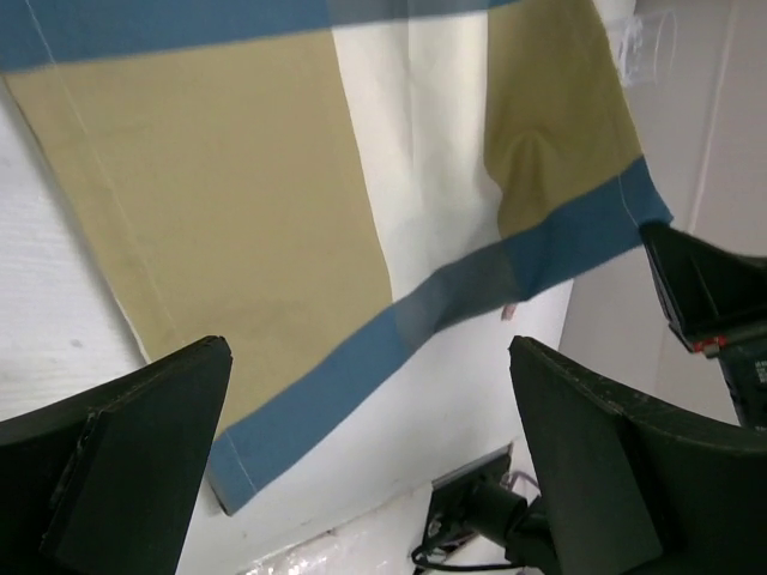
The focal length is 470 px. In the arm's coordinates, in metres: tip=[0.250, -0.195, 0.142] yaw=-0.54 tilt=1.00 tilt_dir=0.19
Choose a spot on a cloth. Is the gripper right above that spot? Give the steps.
Cloth: pixel (318, 182)
Spot straight below the gripper: (172, 277)
Gap right in the picture ~ 0.097 m
Gap up in the picture ~ 0.042 m
Picture right, in the arm's axes = (cos(yaw), sin(yaw)) = (cos(-0.54), sin(-0.54)) = (0.858, -0.514)
Picture up, in the arm's axes = (-sin(yaw), cos(yaw)) = (0.514, 0.858)
Move = gap right * picture right + gap up * picture up = 0.097 * (0.858, -0.514) + 0.042 * (0.514, 0.858) = (0.105, -0.014) m
Goal = tip + move = (0.250, -0.195) + (0.105, -0.014) = (0.355, -0.209) m
Distance to move = sqrt(0.105**2 + (-0.014)**2) = 0.106 m
Lined up (within 0.02 m)? 0.106 >= 0.02, so no
